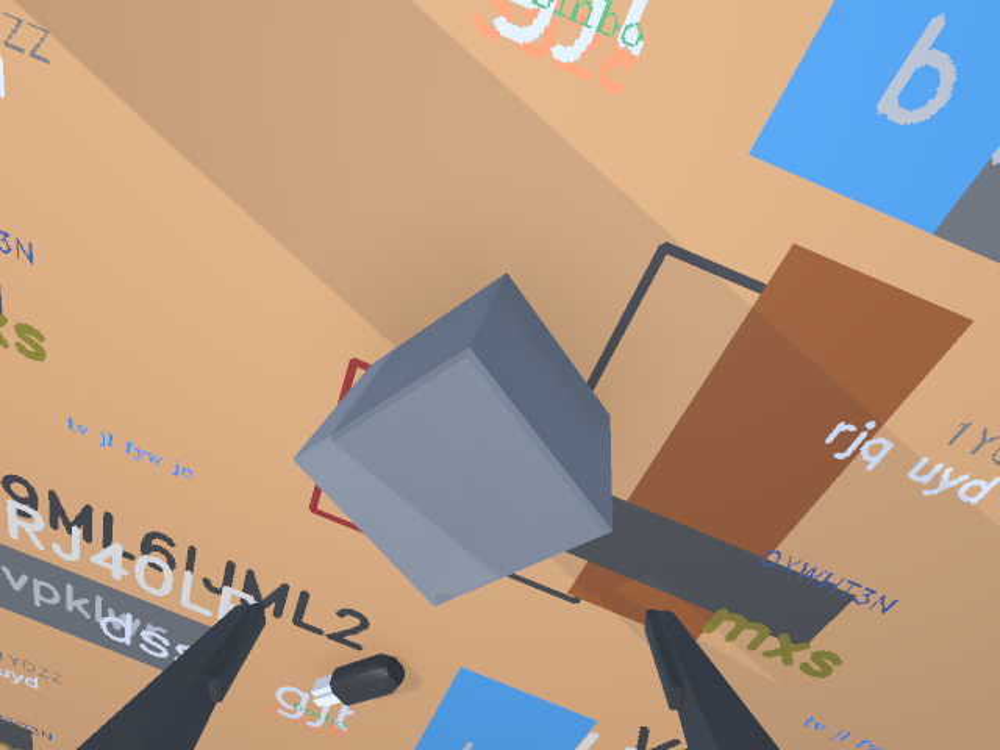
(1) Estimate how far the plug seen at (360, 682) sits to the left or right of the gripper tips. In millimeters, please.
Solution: Left: 56 mm
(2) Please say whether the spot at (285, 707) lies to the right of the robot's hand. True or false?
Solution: False
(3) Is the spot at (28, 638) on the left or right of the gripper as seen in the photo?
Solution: Left
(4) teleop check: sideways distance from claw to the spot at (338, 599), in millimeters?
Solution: Left: 65 mm
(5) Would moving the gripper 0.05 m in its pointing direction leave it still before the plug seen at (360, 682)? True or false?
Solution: True
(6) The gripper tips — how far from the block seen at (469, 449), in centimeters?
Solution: 3.7 cm
